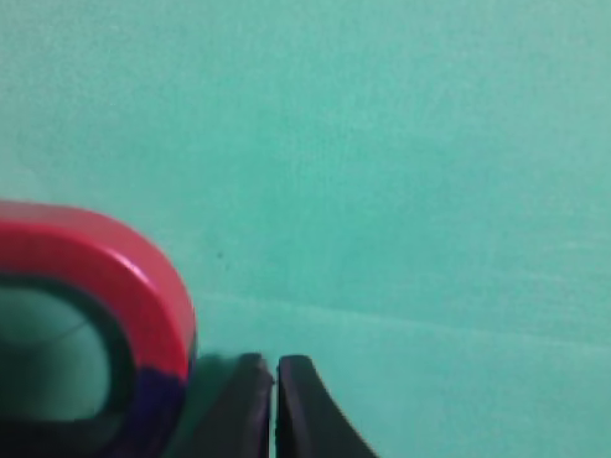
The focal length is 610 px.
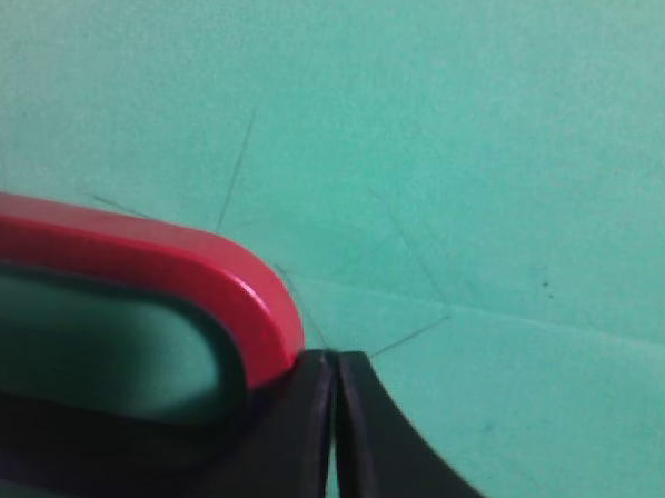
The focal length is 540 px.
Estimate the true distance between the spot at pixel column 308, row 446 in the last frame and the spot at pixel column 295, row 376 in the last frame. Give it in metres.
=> Close to 0.023 m.
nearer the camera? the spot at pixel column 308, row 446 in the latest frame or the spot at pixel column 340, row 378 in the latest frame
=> The spot at pixel column 308, row 446 in the latest frame, by the look of it.
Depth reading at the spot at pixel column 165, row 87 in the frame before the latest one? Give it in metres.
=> 0.126 m, roughly.
